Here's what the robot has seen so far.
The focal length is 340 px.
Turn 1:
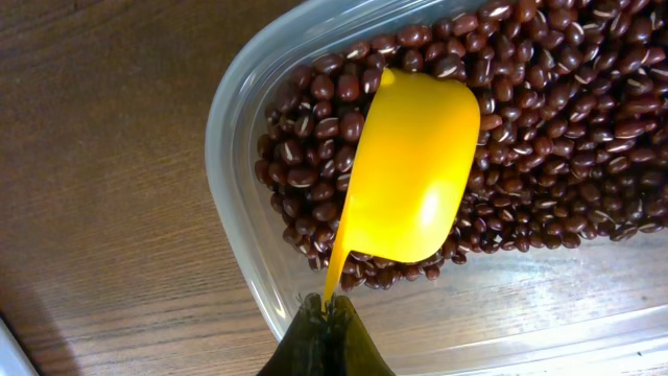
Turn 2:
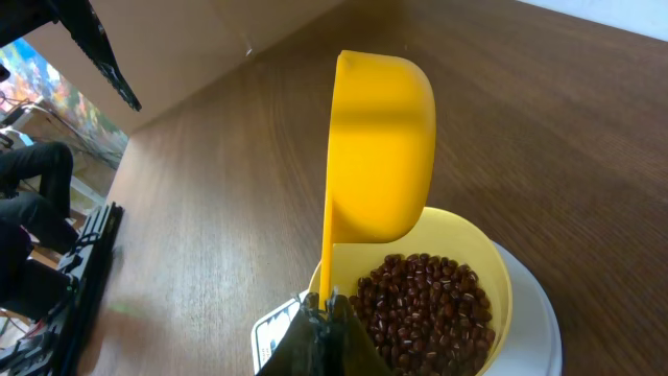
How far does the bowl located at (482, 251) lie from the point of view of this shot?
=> Approx. 7.8 inches.
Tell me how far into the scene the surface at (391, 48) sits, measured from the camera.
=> Approx. 22.4 inches.
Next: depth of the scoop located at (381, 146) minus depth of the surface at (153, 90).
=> Approx. -29.5 inches.
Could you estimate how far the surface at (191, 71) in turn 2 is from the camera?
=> Approx. 33.2 inches.
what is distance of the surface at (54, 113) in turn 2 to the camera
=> Approx. 81.8 inches.
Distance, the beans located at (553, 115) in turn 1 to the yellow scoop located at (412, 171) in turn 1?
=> Approx. 2.4 inches.
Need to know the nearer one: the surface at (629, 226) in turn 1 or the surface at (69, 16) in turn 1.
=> The surface at (629, 226) in turn 1.
